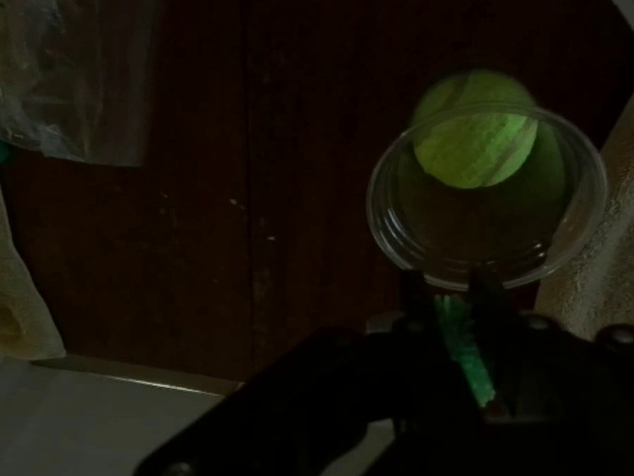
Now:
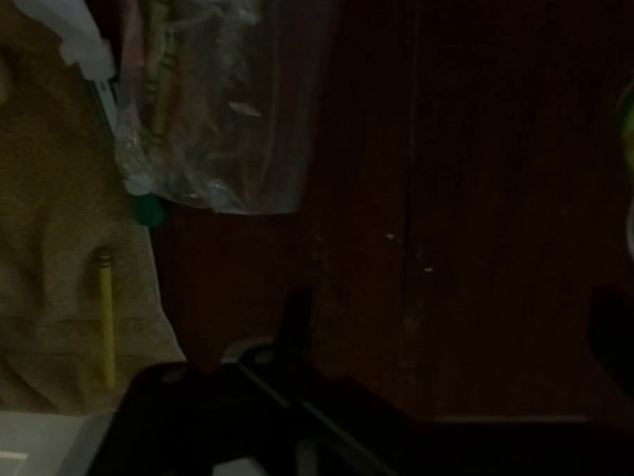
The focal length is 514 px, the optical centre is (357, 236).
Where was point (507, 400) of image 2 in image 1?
hidden
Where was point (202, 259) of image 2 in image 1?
[54, 203]
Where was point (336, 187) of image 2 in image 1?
[180, 148]
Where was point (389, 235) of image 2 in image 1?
[233, 201]
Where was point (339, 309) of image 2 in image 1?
[191, 268]
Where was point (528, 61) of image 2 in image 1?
[346, 52]
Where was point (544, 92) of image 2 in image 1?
[362, 83]
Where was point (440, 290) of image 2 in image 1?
[283, 259]
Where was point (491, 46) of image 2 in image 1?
[312, 33]
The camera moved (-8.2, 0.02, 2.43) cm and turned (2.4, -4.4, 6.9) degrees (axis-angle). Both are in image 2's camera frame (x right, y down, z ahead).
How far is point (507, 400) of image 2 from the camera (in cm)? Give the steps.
In image 1: hidden, so can't triangulate
Estimated depth: about 44.2 cm
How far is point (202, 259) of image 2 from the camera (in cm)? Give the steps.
In image 1: (54, 203)
Lens distortion: small
Without the rotation = (54, 203) rotated by (-2.4, 4.4, -6.9) degrees = (105, 258)
Shift in x = 105 - 202 = -97 px
Pixels from centre = 105 - 357 = -252 px
Depth = (focal length * move right - pixels from centre * move ahead) / shift = (514 * (-8.2) - (-252) * 2.43) / (-97) = (-4214.8 - (-612.36)) / (-97) = -3602.44 / (-97) = 37.1 cm
